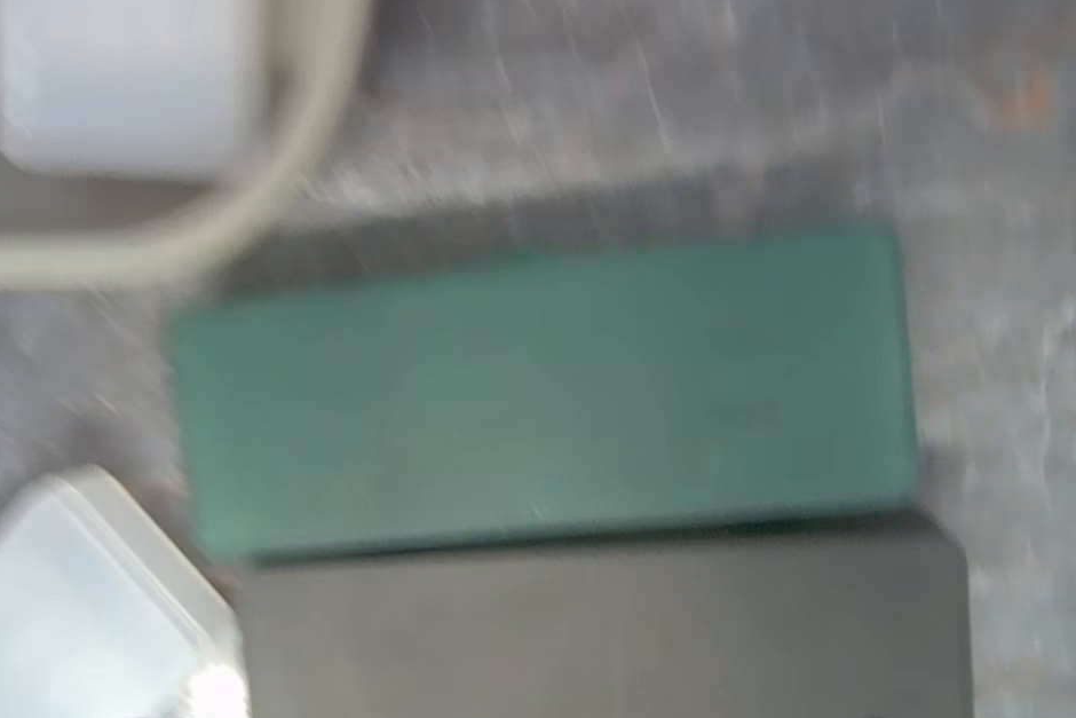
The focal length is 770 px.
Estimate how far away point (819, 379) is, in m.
0.188
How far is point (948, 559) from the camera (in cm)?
18.9
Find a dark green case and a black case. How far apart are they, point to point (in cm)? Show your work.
Dark green case: at (550, 381), depth ≈ 19.5 cm
Black case: at (602, 665), depth ≈ 20.0 cm
Difference across the image ≈ 7.0 cm
Depth difference = 20.0 − 19.5 = 0.5 cm
Total distance = √(difference across the image² + depth difference²) = √(7.0² + 0.5²) = 7.0 cm
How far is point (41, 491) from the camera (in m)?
0.243
